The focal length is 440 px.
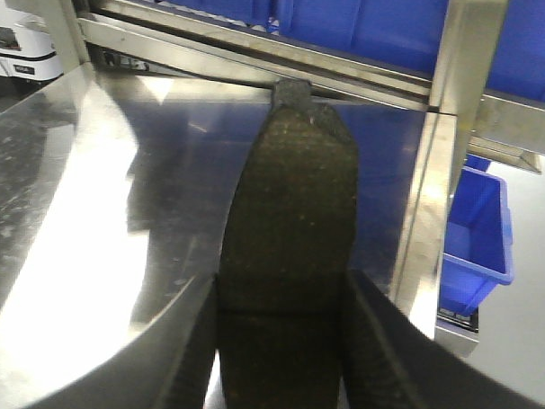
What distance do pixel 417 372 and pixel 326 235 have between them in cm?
5.1

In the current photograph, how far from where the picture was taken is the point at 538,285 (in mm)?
1386

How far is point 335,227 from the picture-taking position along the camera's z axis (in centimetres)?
11.8

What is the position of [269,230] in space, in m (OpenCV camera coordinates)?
(-0.001, 0.007, 0.118)

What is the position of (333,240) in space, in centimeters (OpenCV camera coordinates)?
(1.6, 1.0, 11.9)

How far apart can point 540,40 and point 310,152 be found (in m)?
0.64

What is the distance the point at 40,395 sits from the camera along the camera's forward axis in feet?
1.04

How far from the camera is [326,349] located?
0.12 m

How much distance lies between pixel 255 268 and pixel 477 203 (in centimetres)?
126.9

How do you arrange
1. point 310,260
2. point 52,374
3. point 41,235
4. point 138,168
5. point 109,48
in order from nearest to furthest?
point 310,260
point 52,374
point 41,235
point 138,168
point 109,48

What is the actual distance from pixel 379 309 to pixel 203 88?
63.8 centimetres

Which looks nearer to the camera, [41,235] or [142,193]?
[41,235]

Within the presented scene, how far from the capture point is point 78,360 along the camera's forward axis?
33.8 cm

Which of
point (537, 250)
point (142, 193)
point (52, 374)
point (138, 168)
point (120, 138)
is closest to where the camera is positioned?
point (52, 374)

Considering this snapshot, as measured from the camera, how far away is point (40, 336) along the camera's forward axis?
354 mm

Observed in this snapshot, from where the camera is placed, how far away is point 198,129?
0.59 meters

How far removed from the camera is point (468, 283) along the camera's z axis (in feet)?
3.18

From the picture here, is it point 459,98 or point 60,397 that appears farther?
point 459,98

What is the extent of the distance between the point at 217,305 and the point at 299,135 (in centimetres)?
5.1

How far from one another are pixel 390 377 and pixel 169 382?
0.04 meters

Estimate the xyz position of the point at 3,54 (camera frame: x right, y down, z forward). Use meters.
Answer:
(-1.239, -0.693, 2.053)

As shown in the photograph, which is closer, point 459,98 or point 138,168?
point 138,168

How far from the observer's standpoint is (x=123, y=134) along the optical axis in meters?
0.58
